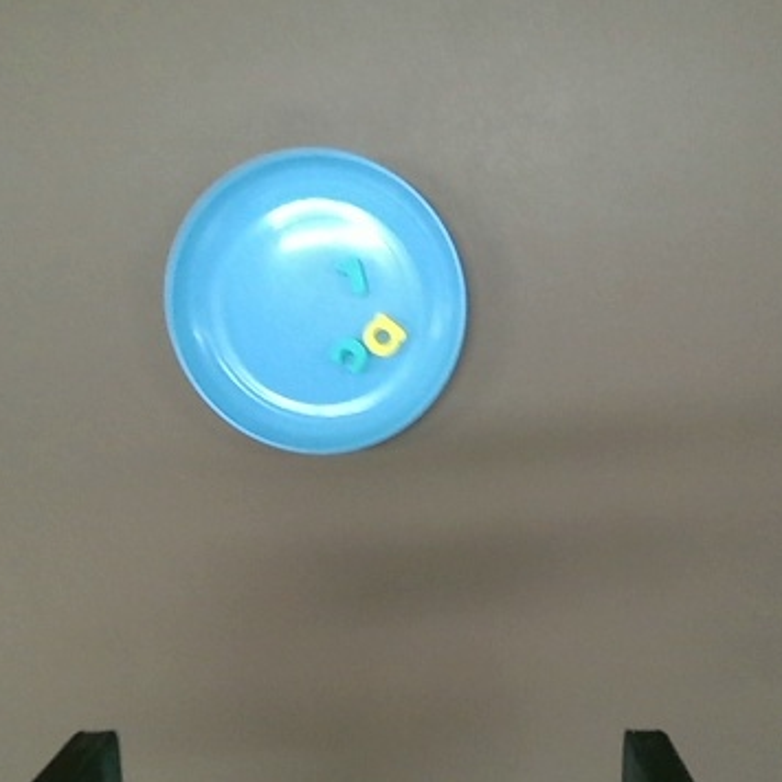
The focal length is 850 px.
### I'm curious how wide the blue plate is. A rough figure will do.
20 cm

